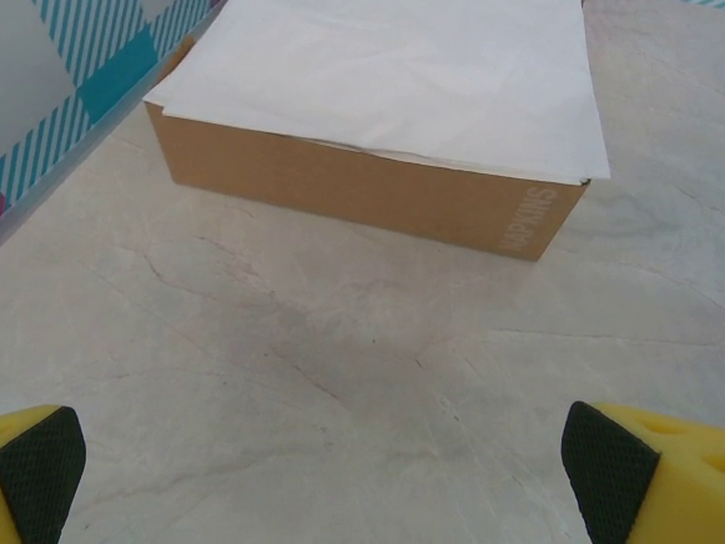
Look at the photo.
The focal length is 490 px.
the brown napkin box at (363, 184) left-right offset from the fingertips:
2.1 cm to the right
sensor-to-brown napkin box distance:
23.4 cm
